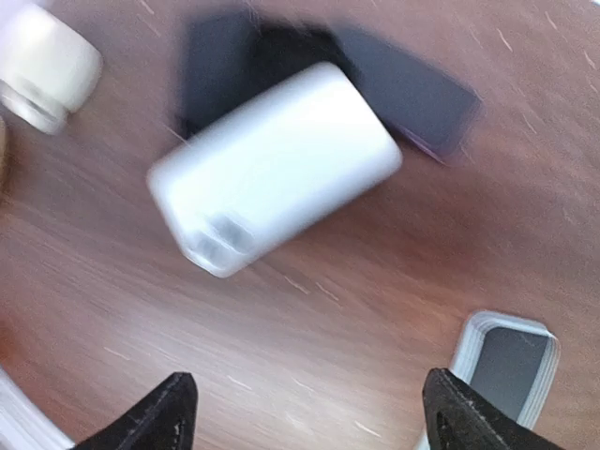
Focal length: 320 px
| distance the table at [309, 423] to the point at [200, 223] (m) | 0.168 |
| farther item, the point at [157, 113] vs the table at [309, 423] | point at [157, 113] |
| 3D distance between the point at [408, 330] and the point at [157, 113] (m) | 0.286 |
